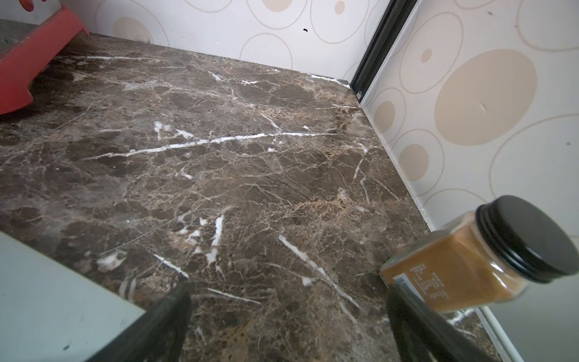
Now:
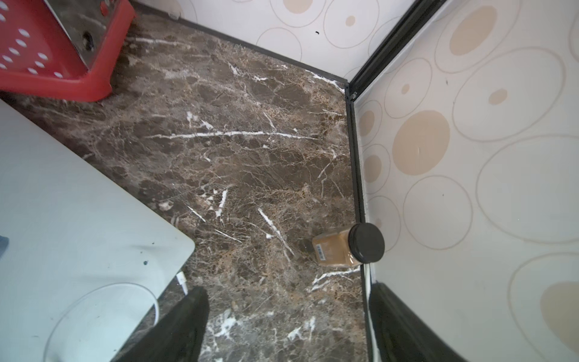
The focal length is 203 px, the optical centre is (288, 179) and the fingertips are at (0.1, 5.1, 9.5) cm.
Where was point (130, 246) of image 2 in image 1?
out of view
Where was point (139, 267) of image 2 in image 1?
out of view
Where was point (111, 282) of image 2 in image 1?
out of view
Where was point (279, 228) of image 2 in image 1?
[320, 263]
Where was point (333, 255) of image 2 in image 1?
[447, 285]
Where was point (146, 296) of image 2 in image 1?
out of view
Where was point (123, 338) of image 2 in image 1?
out of view
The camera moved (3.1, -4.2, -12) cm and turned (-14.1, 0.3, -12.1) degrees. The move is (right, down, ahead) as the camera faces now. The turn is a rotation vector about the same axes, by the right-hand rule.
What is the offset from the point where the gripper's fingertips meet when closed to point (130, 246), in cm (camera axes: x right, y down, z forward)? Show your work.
Match in image 1: out of view, so can't triangulate
Estimated depth ≈ 22.9 cm
Right of the camera ≈ -17.9 cm
Down from the camera ≈ 7.1 cm
Offset = (right, down, depth) - fingertips = (-17.9, 7.1, 22.9) - (0.1, 5.1, 9.5) = (-18.0, 2.0, 13.4) cm
Between the fingers? no
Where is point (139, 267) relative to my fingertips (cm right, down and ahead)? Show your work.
Match in image 1: out of view, so can't triangulate
Estimated depth ≈ 22.7 cm
Right of the camera ≈ -16.7 cm
Down from the camera ≈ 9.2 cm
Offset = (right, down, depth) - fingertips = (-16.7, 9.2, 22.7) - (0.1, 5.1, 9.5) = (-16.8, 4.1, 13.2) cm
Between the fingers? no
